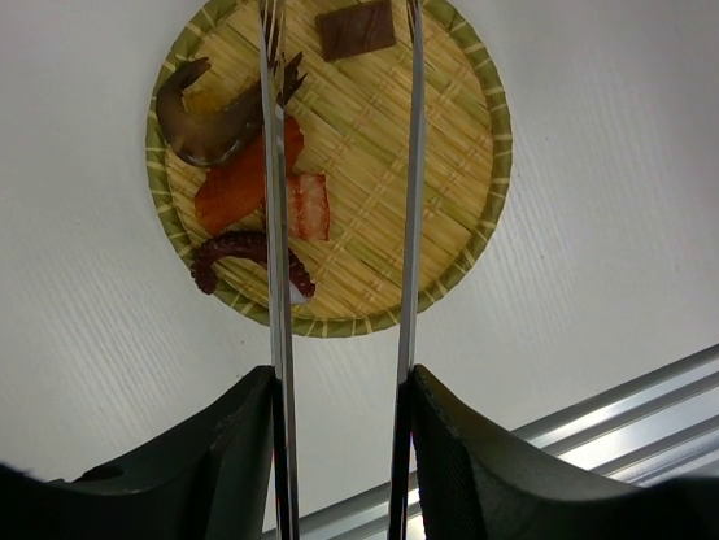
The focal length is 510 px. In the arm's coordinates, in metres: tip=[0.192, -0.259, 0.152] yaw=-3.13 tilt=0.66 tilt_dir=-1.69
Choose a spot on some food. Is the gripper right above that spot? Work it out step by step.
Food: pixel (360, 29)
Where the gripper would land: (320, 298)
Offset right in the picture ≈ 0.019 m
Offset up in the picture ≈ 0.127 m
Picture right, in the arm's axes = (cos(yaw), sin(yaw)) = (cos(-3.13), sin(-3.13)) = (-1.000, -0.012)
Picture up, in the arm's axes = (-sin(yaw), cos(yaw)) = (0.012, -1.000)
Move = offset right * picture right + offset up * picture up = 0.019 * (-1.000, -0.012) + 0.127 * (0.012, -1.000) = (-0.017, -0.127) m
Goal = tip + move = (0.192, -0.259) + (-0.017, -0.127) = (0.175, -0.386) m
Length of the move = sqrt((-0.017)^2 + (-0.127)^2) = 0.128 m
Lined up (within 0.02 m)? 0.128 >= 0.02, so no
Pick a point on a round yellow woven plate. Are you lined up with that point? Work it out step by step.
Round yellow woven plate: pixel (351, 107)
Where the gripper would land: (320, 298)
Offset right in the picture ≈ 0.017 m
Offset up in the picture ≈ 0.096 m
Picture right, in the arm's axes = (cos(yaw), sin(yaw)) = (cos(-3.13), sin(-3.13)) = (-1.000, -0.012)
Picture up, in the arm's axes = (-sin(yaw), cos(yaw)) = (0.012, -1.000)
Move = offset right * picture right + offset up * picture up = 0.017 * (-1.000, -0.012) + 0.096 * (0.012, -1.000) = (-0.016, -0.096) m
Goal = tip + move = (0.192, -0.259) + (-0.016, -0.096) = (0.176, -0.355) m
Length of the move = sqrt((-0.016)^2 + (-0.096)^2) = 0.097 m
Lined up (within 0.02 m)? 0.097 >= 0.02, so no
